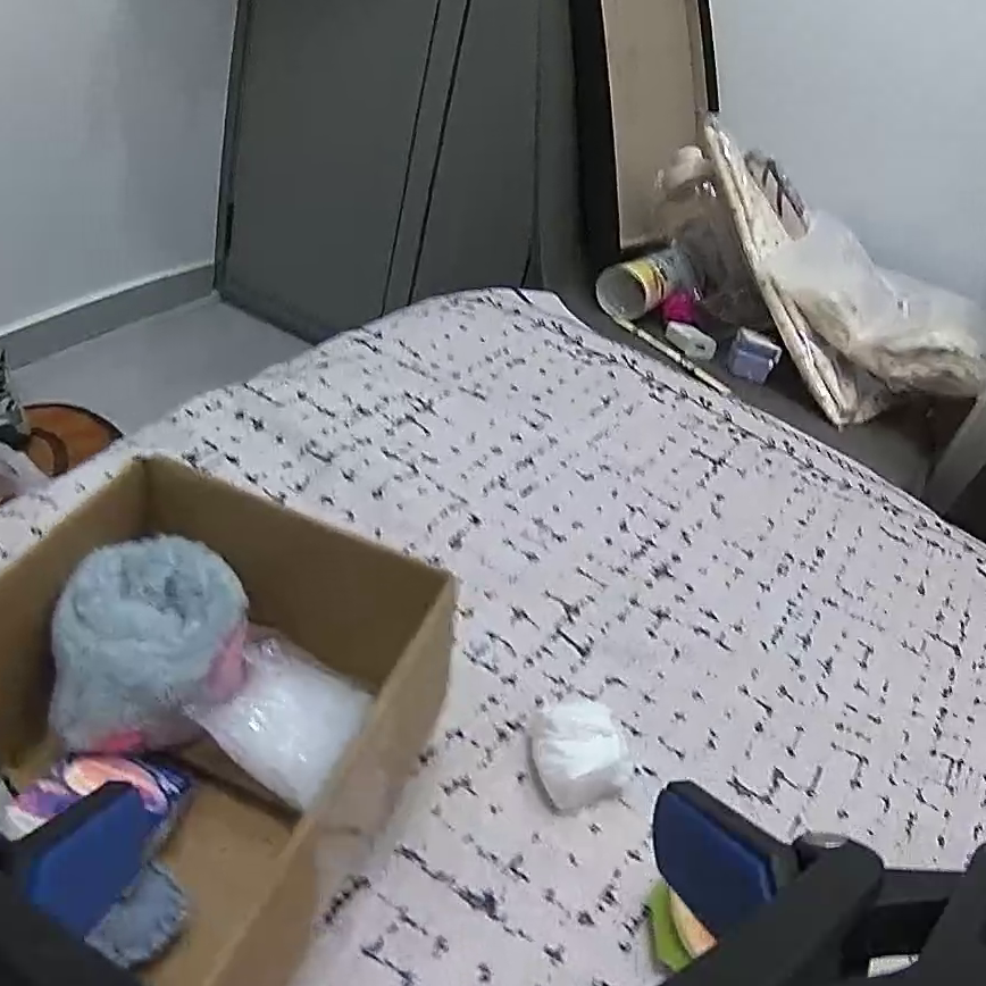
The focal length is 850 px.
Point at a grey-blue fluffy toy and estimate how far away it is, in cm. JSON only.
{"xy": [150, 613], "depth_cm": 31.9}
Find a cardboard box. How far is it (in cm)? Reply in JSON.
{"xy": [365, 608], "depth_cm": 34.9}
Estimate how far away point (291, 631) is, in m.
0.371
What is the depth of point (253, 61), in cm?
138.9
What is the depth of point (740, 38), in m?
0.894
